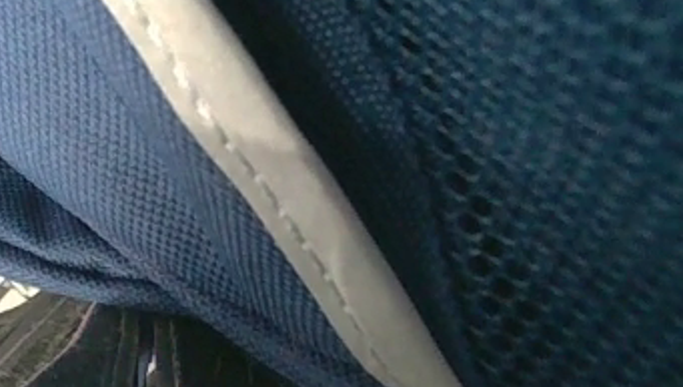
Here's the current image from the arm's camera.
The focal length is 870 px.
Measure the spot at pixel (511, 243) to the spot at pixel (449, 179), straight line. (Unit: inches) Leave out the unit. 0.3
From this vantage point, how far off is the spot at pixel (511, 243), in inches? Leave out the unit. 2.9
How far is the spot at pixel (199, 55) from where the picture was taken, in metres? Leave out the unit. 0.071
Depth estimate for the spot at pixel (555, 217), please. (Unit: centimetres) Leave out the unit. 7.1
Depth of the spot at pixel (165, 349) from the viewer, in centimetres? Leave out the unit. 10.4
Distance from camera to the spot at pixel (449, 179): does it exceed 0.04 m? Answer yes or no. Yes
